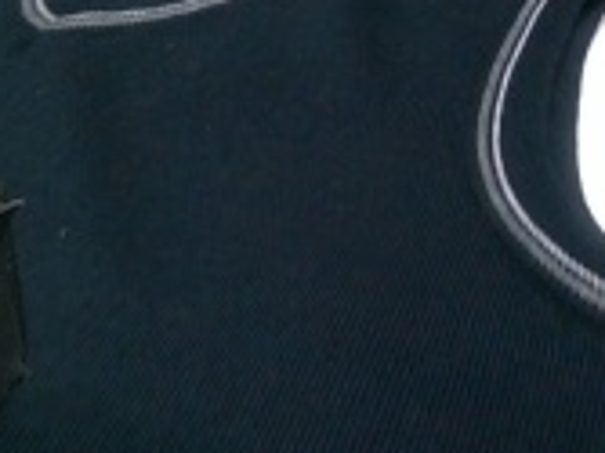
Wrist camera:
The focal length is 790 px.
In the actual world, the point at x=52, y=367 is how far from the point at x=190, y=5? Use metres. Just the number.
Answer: 0.188
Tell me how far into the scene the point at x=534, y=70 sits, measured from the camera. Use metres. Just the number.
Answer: 0.272
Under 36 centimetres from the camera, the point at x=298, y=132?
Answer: yes
